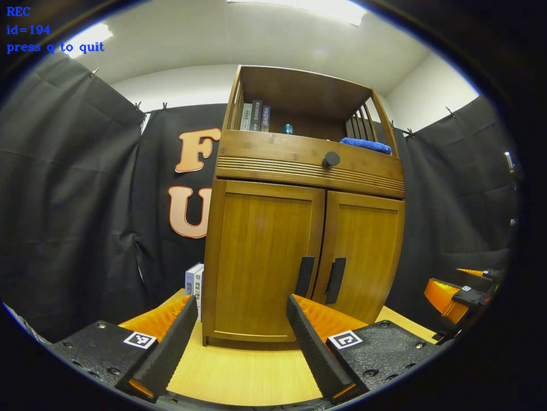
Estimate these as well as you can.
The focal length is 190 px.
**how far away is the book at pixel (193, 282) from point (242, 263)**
18.2cm

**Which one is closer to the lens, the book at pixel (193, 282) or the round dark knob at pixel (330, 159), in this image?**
The round dark knob

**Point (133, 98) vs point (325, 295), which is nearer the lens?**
Point (325, 295)

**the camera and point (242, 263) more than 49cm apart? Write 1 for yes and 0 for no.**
0

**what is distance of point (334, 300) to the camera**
21.9cm

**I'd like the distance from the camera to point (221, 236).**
21.7cm

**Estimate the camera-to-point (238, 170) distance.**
22.3cm

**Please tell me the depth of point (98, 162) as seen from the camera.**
37.7cm

